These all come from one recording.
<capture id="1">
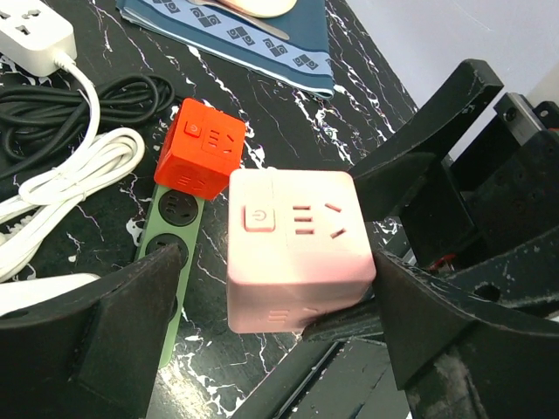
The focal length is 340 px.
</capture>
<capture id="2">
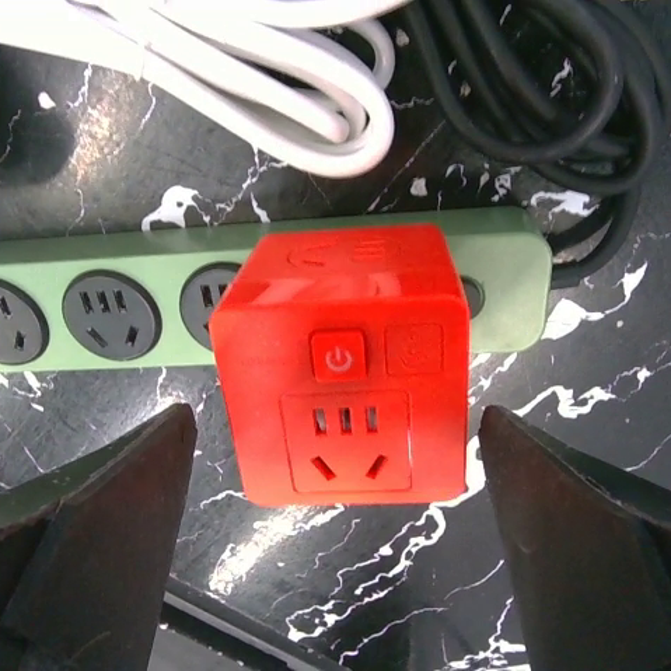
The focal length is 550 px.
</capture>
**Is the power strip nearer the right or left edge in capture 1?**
Left

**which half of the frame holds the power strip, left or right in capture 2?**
Right

